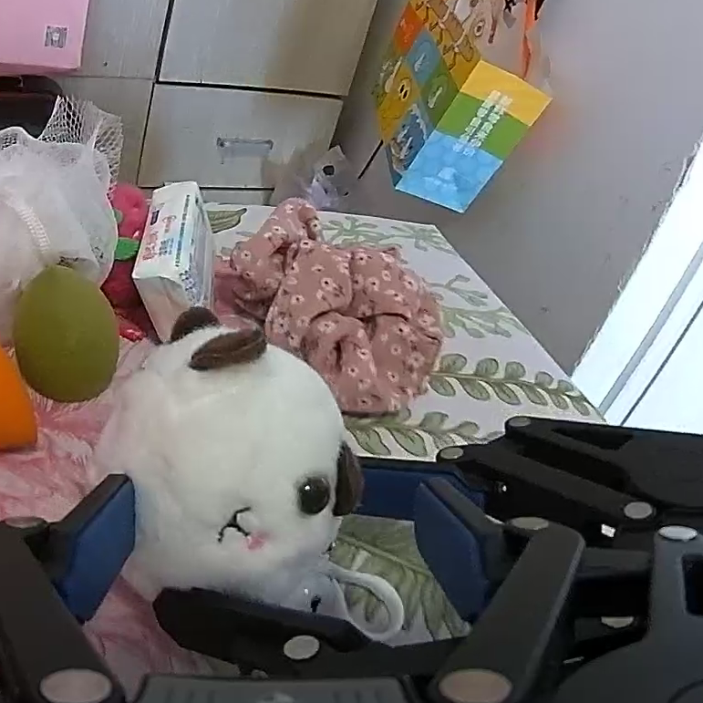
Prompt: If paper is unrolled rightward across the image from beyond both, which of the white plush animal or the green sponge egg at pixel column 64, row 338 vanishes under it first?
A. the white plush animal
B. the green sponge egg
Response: B

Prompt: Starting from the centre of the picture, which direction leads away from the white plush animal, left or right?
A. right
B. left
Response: A

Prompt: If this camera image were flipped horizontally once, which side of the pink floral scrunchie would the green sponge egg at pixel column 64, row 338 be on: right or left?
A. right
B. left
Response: A

